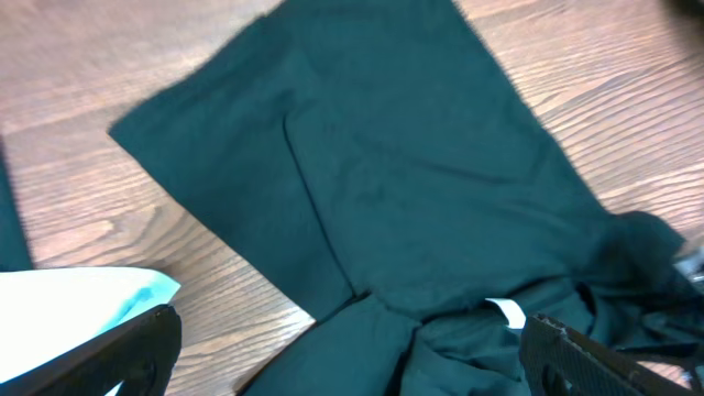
Along the approach axis only, how far from the fingertips to the cloth near [350, 146]?
Options: 0.112 m | 0.372 m | 0.249 m | 0.167 m
0.249 m
Are the gripper and the cloth near [350, 146] aligned to within 0.013 m?
Options: No | Yes
No
